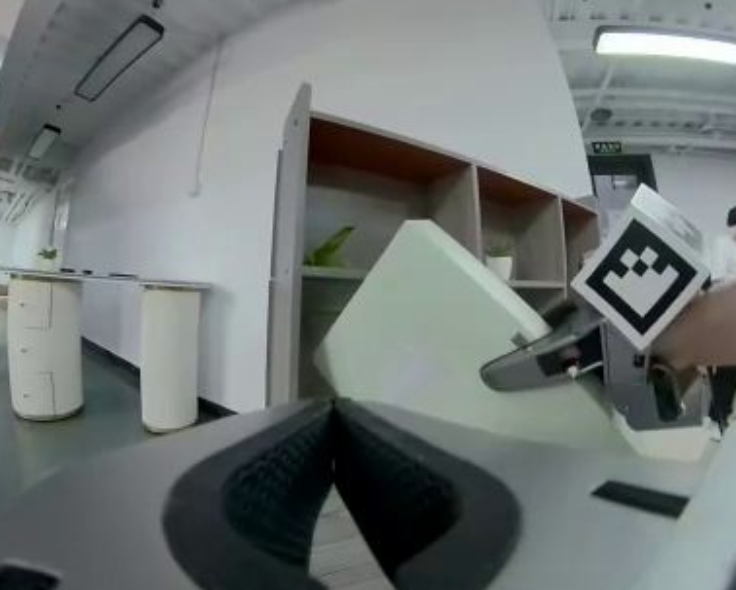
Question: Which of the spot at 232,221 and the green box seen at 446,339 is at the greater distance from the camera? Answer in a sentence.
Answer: Of the spot at 232,221 and the green box seen at 446,339, the one with the larger depth is the spot at 232,221.

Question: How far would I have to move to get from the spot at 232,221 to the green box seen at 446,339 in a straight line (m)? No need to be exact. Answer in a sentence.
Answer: From the spot at 232,221 to the green box seen at 446,339 it is 1.4 m.

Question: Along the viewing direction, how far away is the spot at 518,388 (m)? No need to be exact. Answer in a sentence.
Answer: The camera is separated from the spot at 518,388 by 0.2 m.

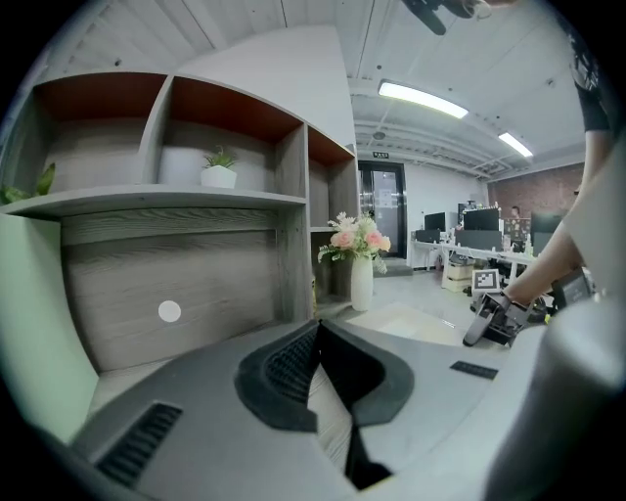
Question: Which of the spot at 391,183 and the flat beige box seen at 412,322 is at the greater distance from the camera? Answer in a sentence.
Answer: Of the spot at 391,183 and the flat beige box seen at 412,322, the one with the larger depth is the spot at 391,183.

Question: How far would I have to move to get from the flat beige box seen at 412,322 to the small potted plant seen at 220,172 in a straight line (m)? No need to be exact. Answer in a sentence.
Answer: From the flat beige box seen at 412,322 to the small potted plant seen at 220,172 it is 0.6 m.

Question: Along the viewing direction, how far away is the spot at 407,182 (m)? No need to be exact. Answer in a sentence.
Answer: The camera is separated from the spot at 407,182 by 3.0 m.

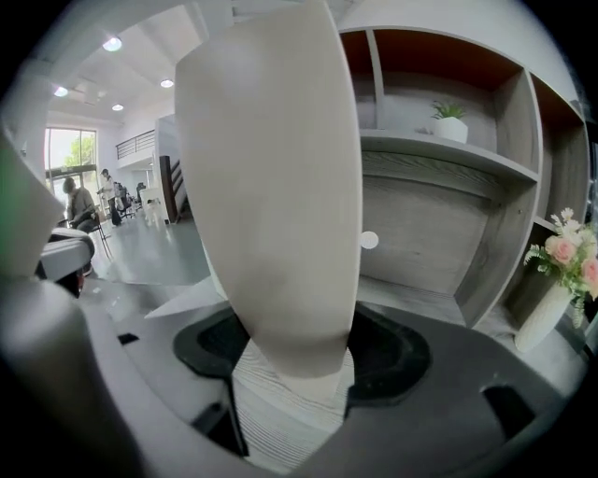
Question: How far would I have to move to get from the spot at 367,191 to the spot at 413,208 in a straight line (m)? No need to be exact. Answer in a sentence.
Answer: From the spot at 367,191 to the spot at 413,208 it is 0.1 m.

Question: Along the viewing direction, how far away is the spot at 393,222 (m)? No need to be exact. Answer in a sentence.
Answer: The camera is separated from the spot at 393,222 by 0.3 m.

